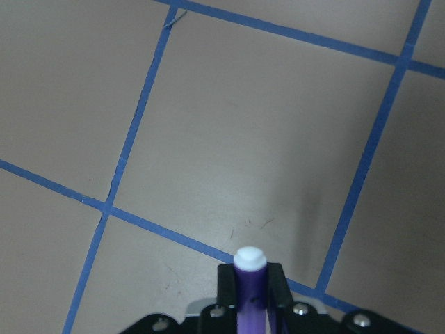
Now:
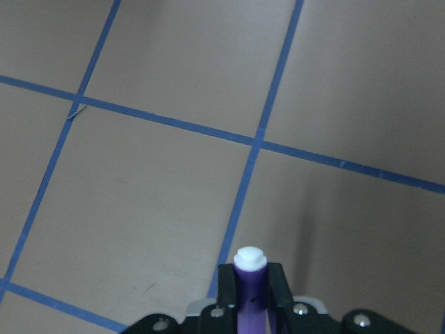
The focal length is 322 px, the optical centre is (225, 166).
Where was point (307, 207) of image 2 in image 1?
out of view
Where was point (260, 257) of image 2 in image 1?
moved
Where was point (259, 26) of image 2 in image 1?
out of view
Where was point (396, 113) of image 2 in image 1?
out of view
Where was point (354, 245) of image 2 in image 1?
out of view
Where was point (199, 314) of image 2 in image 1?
on the gripper
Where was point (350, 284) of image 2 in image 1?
out of view
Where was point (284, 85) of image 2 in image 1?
out of view
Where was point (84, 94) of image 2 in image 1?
out of view
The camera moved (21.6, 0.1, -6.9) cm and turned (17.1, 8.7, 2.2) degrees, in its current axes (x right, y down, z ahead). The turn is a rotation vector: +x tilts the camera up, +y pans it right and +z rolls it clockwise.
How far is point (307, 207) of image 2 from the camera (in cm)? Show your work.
Match in image 1: out of view, so can't triangulate
Depth by eye ≈ 38.7 cm
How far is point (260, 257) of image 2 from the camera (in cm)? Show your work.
Match in image 1: it moved, so can't triangulate
Depth by eye ≈ 14.6 cm
